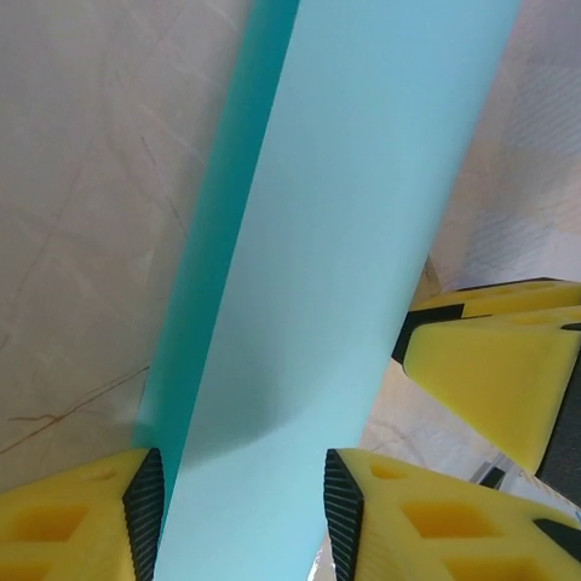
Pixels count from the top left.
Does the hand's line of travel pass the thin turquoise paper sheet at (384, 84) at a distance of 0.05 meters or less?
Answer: No
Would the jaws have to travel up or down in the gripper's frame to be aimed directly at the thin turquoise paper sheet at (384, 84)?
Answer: Up
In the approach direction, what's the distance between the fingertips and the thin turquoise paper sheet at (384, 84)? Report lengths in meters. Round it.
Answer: 0.04 meters
